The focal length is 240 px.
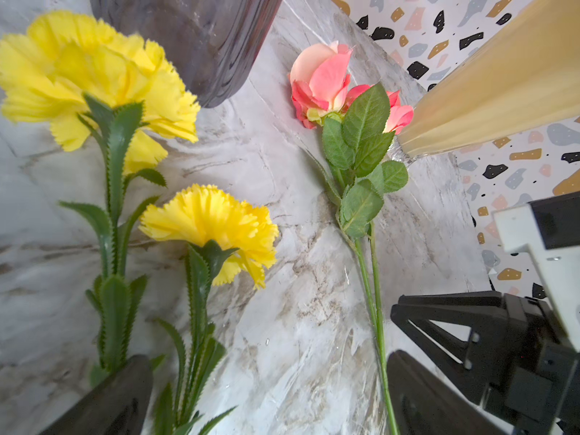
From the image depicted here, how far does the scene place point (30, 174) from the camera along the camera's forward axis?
4.28 inches

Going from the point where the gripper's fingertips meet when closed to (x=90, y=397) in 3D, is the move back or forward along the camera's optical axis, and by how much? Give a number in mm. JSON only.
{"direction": "back", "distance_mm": 29}

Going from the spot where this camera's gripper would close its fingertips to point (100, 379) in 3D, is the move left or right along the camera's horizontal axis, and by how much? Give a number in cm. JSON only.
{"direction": "left", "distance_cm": 6.7}

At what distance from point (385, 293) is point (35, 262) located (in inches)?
11.54

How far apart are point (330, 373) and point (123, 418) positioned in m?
0.165

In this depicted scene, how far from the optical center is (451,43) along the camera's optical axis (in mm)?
557

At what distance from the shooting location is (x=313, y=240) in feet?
0.746

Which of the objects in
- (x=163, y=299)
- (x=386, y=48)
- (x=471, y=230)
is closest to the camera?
(x=163, y=299)

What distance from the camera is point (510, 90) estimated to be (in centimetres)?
24.1

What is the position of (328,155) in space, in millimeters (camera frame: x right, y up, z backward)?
(39, 59, -259)

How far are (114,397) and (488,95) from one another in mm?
342

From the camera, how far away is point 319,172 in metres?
0.259

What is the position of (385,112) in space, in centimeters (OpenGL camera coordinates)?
(8.7, 9.1, -23.9)

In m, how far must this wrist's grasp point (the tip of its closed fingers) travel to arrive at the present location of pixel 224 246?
0.057

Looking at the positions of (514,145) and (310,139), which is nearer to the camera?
(310,139)

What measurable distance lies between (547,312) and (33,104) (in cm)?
33.0

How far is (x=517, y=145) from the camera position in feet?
1.973

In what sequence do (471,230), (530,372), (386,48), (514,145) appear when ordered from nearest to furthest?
(530,372)
(386,48)
(471,230)
(514,145)

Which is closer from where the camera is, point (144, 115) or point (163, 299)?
point (144, 115)

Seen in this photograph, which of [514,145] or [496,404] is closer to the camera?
[496,404]

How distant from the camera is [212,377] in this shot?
0.140 m

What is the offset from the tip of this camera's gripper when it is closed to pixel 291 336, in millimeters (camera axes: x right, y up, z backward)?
(9, -31, -91)

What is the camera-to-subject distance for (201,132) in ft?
0.586

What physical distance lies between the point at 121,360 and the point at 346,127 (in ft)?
0.801

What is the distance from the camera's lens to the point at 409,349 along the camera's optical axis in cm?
28.6

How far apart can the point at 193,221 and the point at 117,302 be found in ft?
0.147

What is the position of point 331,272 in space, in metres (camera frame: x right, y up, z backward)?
(0.038, -0.049, -0.233)
